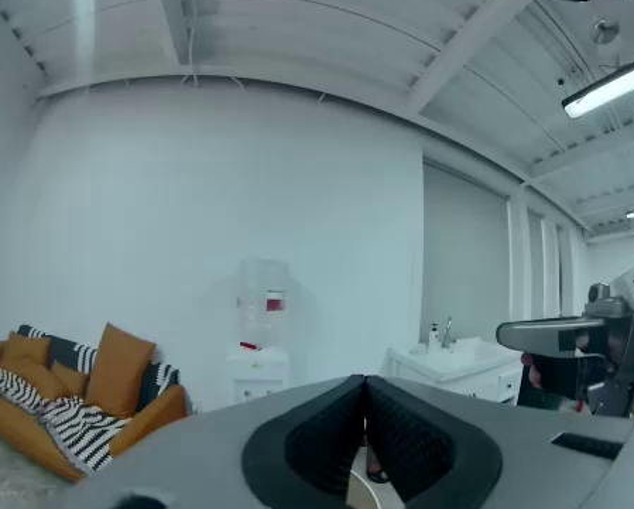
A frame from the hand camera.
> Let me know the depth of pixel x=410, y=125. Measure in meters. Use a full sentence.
The camera is separated from pixel x=410, y=125 by 1.74 m.
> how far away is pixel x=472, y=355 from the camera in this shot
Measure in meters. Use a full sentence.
Pixel x=472, y=355 lies at roughly 1.31 m from the camera.
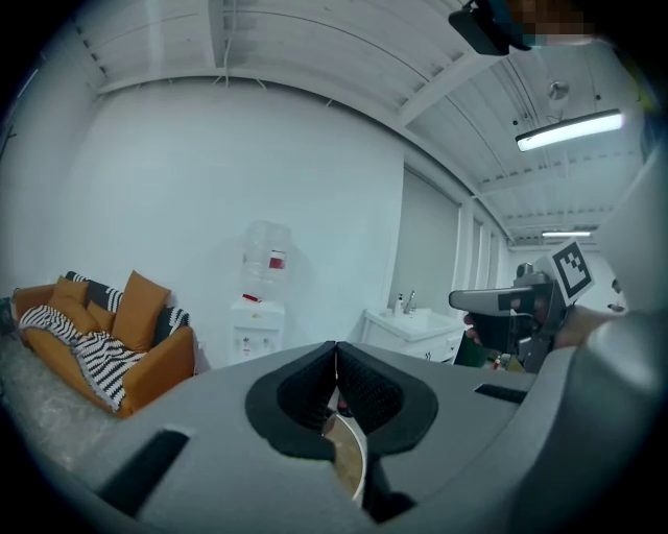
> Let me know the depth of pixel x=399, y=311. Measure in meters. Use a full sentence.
The camera is separated from pixel x=399, y=311 by 1.44 m.
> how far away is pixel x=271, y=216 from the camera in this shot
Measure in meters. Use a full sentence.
Pixel x=271, y=216 lies at roughly 1.06 m from the camera.
